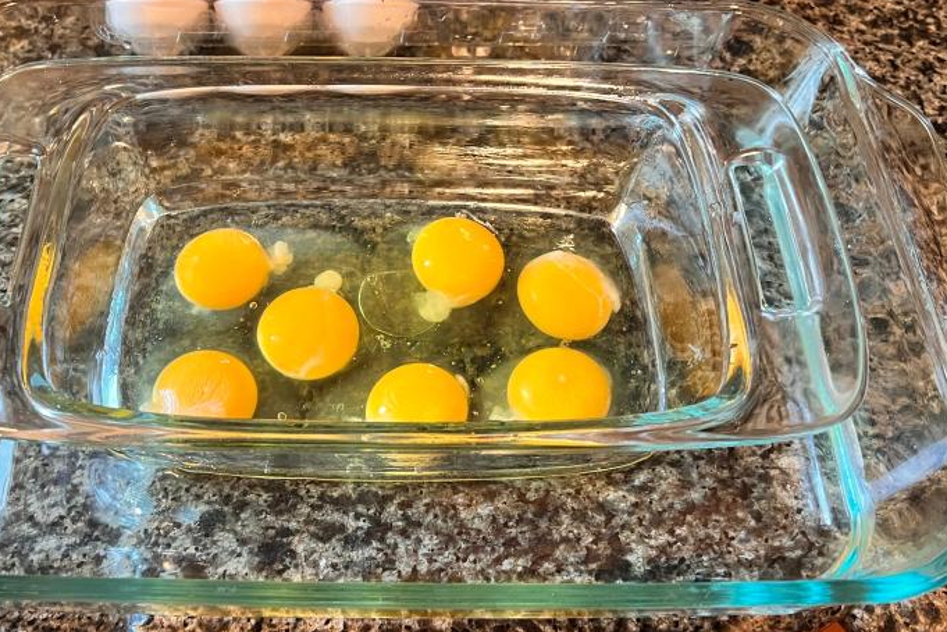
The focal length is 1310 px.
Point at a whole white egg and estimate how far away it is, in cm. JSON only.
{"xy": [370, 10], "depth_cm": 54.7}
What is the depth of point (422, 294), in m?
0.538
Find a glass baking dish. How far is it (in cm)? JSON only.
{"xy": [359, 219], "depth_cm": 55.7}
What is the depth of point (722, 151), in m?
0.538
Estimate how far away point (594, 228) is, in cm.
55.6
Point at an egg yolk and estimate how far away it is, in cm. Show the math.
Position in the image: (205, 387)
Endpoints: (153, 387), (255, 386)
Size in pixels = √((255 − 153)² + (387 − 386)²) = 102 px
Actual size ≈ 3.9 cm
Distance from the camera = focal length × actual size / size in pixels = 1310 × 3.9 / 102 = 50.1 cm
